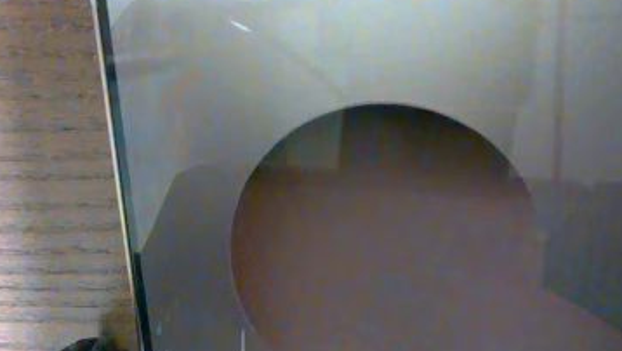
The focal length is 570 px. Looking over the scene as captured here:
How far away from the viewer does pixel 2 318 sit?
0.106m

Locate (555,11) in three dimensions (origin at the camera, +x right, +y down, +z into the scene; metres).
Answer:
(0.033, -0.023, 0.074)

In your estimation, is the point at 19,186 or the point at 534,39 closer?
the point at 534,39

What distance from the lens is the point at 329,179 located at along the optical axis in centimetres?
8.6

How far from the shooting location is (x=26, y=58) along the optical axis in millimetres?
93

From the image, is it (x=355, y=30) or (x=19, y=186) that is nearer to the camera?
(x=355, y=30)

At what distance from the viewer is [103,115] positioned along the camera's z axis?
0.307 feet

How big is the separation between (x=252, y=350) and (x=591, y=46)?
0.233 feet

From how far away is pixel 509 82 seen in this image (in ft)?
0.255

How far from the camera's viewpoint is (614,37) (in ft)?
0.241

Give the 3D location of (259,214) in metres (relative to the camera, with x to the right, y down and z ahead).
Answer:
(-0.008, 0.006, 0.089)

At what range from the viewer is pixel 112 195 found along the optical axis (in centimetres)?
9.7

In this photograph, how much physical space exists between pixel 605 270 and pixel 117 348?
8.4 centimetres

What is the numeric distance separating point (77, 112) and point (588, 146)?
7.9 centimetres

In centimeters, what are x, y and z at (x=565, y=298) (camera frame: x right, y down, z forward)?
(4.0, 1.9, 8.5)

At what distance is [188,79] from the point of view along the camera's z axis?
0.276ft

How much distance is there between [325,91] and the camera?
3.23 inches

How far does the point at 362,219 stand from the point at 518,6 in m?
0.039
